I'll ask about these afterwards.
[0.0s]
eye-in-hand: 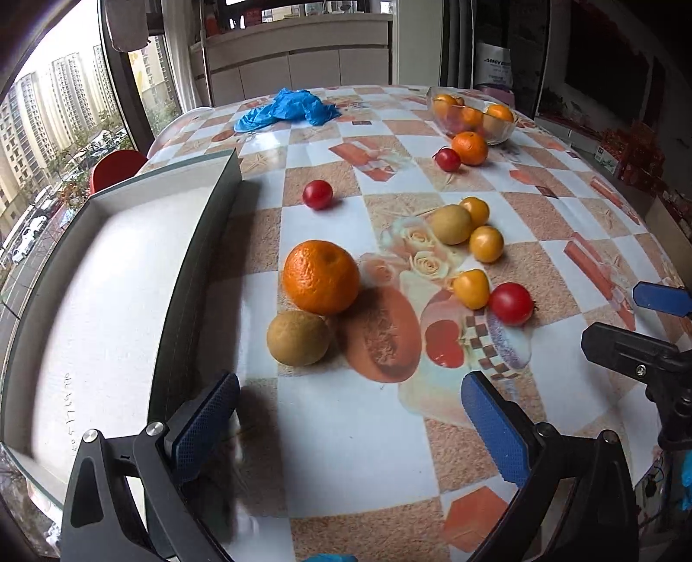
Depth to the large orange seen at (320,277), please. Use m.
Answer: The camera depth at the large orange seen at (320,277) is 0.114 meters.
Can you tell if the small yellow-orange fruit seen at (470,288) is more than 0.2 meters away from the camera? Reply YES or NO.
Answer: NO.
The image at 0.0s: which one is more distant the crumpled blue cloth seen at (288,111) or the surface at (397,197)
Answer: Between the crumpled blue cloth seen at (288,111) and the surface at (397,197), the more distant from the lens is the crumpled blue cloth seen at (288,111).
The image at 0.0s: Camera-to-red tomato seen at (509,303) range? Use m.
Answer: From where the picture was taken, the red tomato seen at (509,303) is about 0.117 meters away.
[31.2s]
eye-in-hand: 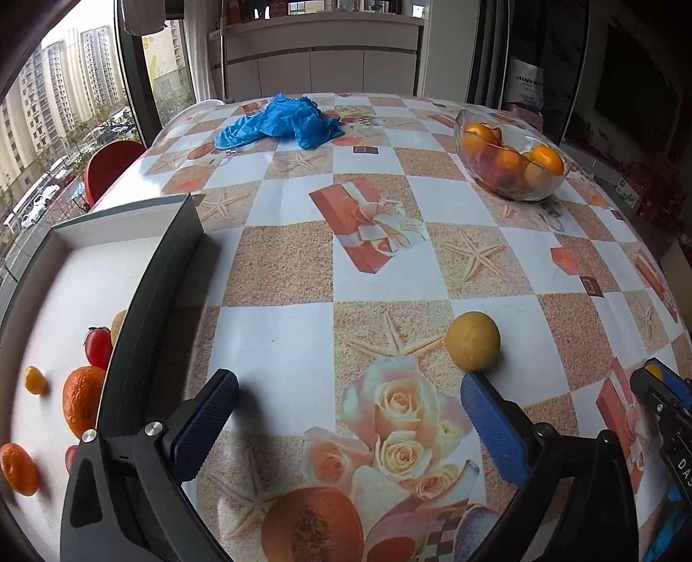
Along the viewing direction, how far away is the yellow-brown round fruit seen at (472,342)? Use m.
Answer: Relative to the camera, the yellow-brown round fruit seen at (472,342) sits at a depth of 0.102 meters.
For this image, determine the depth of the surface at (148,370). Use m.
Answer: The distance between the camera and the surface at (148,370) comes out to 0.104 meters.
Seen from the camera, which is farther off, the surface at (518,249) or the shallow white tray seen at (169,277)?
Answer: Of the pair the surface at (518,249) and the shallow white tray seen at (169,277), the one farther out is the surface at (518,249).
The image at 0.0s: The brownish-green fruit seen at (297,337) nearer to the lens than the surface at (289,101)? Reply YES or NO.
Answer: YES.
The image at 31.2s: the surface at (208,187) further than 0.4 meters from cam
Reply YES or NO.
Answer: NO.
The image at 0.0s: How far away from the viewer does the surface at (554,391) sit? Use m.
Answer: The photo places the surface at (554,391) at a depth of 0.102 meters.
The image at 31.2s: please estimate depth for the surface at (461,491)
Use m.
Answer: The distance from the camera to the surface at (461,491) is 0.082 meters.
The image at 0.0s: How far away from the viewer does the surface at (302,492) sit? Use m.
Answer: The surface at (302,492) has a depth from the camera of 0.086 meters.
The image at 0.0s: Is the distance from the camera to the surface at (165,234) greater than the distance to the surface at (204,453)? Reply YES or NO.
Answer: YES.
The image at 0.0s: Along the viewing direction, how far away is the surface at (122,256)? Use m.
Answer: The distance between the camera and the surface at (122,256) comes out to 0.168 meters.
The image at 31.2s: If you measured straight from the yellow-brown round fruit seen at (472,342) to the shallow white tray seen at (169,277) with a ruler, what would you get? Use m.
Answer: The Euclidean distance from the yellow-brown round fruit seen at (472,342) to the shallow white tray seen at (169,277) measures 0.159 meters.
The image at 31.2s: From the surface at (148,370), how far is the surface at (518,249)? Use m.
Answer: Straight-line distance, the surface at (148,370) to the surface at (518,249): 0.244 meters.
